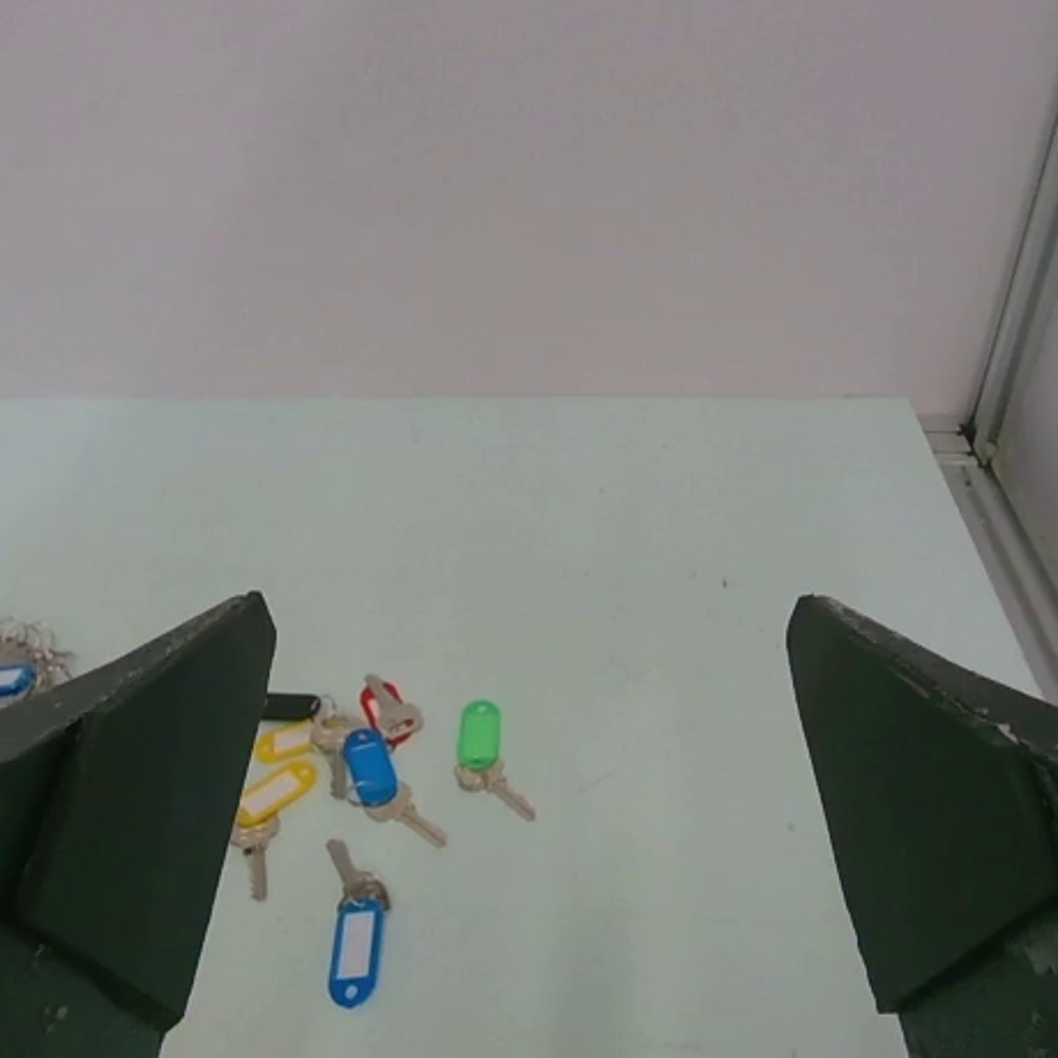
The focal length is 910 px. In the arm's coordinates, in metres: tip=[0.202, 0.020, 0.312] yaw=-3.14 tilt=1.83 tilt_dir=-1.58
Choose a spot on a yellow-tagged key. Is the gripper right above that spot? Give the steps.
Yellow-tagged key: pixel (273, 794)
Where the gripper would land: below the image
Error right in the image ≈ -0.159 m
Error up in the image ≈ 0.186 m
Image right, in the arm's axes = (cos(yaw), sin(yaw)) = (cos(-3.14), sin(-3.14)) = (-1.000, -0.002)
Image up, in the arm's axes = (-sin(yaw), cos(yaw)) = (0.002, -1.000)
Move = error right × image right + error up × image up = -0.159 × (-1.000, -0.002) + 0.186 × (0.002, -1.000) = (0.159, -0.186) m
New position = tip + move = (0.202, 0.020) + (0.159, -0.186) = (0.361, -0.166) m
Distance to move = √(0.159² + (-0.186)²) = 0.245 m
Lined up (within 0.02 m)? 0.245 ≥ 0.02, so no
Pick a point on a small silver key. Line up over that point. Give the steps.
Small silver key: pixel (252, 840)
Where the gripper would land: below the image
Error right in the image ≈ -0.165 m
Error up in the image ≈ 0.160 m
Image right, in the arm's axes = (cos(yaw), sin(yaw)) = (cos(-3.14), sin(-3.14)) = (-1.000, -0.002)
Image up, in the arm's axes = (-sin(yaw), cos(yaw)) = (0.002, -1.000)
Move = error right × image right + error up × image up = -0.165 × (-1.000, -0.002) + 0.160 × (0.002, -1.000) = (0.165, -0.160) m
New position = tip + move = (0.202, 0.020) + (0.165, -0.160) = (0.367, -0.140) m
Distance to move = √(0.165² + (-0.160)²) = 0.230 m
Lined up to begin with (within 0.02 m)? 0.230 ≥ 0.02, so no
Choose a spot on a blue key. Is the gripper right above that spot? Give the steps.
Blue key: pixel (369, 759)
Where the gripper would land: below the image
Error right in the image ≈ -0.109 m
Error up in the image ≈ 0.203 m
Image right, in the arm's axes = (cos(yaw), sin(yaw)) = (cos(-3.14), sin(-3.14)) = (-1.000, -0.002)
Image up, in the arm's axes = (-sin(yaw), cos(yaw)) = (0.002, -1.000)
Move = error right × image right + error up × image up = -0.109 × (-1.000, -0.002) + 0.203 × (0.002, -1.000) = (0.109, -0.203) m
New position = tip + move = (0.202, 0.020) + (0.109, -0.203) = (0.311, -0.183) m
Distance to move = √(0.109² + (-0.203)²) = 0.230 m
Lined up (within 0.02 m)? 0.230 ≥ 0.02, so no
